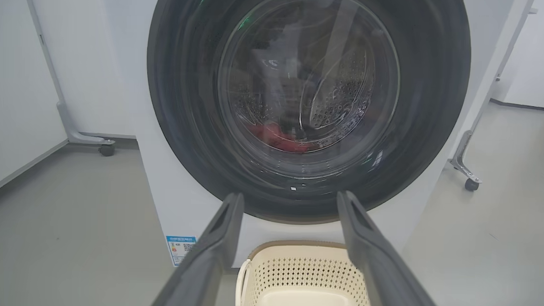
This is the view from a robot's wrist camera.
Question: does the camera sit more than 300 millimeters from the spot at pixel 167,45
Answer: yes

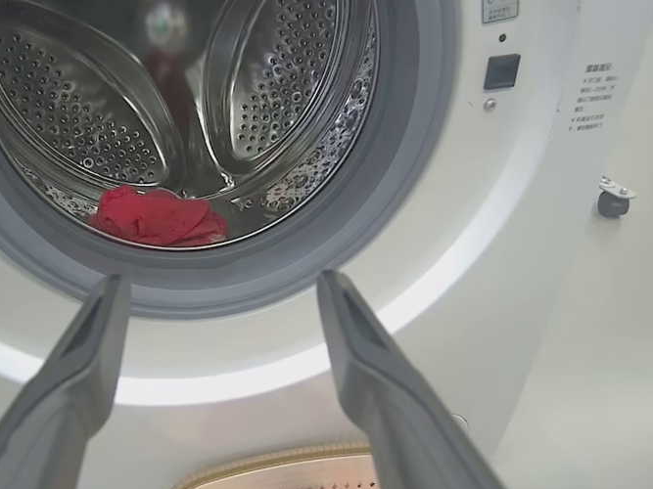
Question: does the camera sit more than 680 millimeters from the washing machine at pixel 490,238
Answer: no

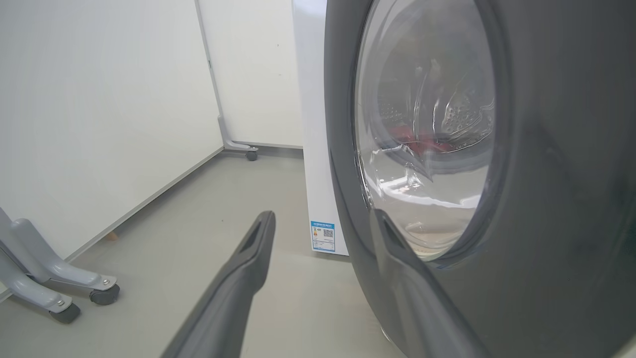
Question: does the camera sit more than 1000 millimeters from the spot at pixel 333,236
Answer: no

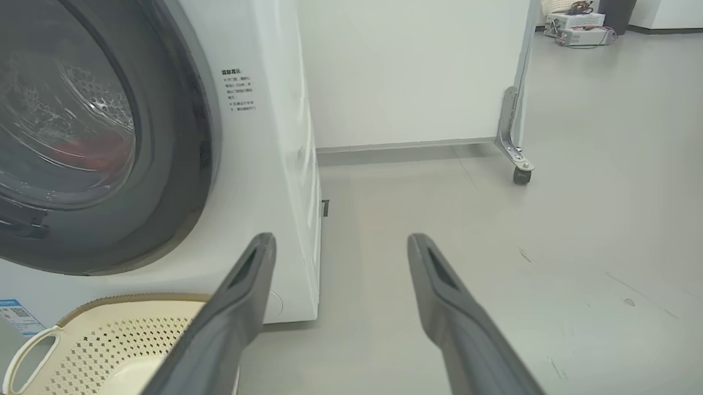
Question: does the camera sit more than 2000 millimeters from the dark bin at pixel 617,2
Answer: yes

